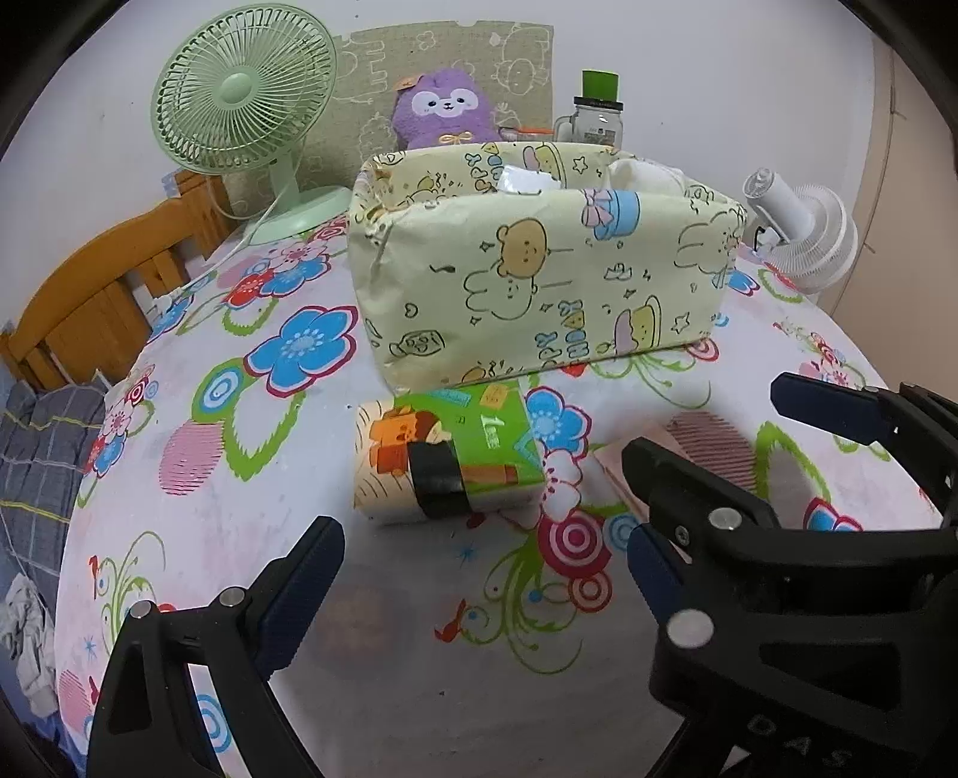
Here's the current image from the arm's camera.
Q1. I'd like to know the width of the tissue pack. Measure in inches.
A1. roughly 2.7 inches

Q2. Estimate the distance that separates the bin at (539, 282) and the tissue pack at (446, 458). Measure in inches.
A2. roughly 3.1 inches

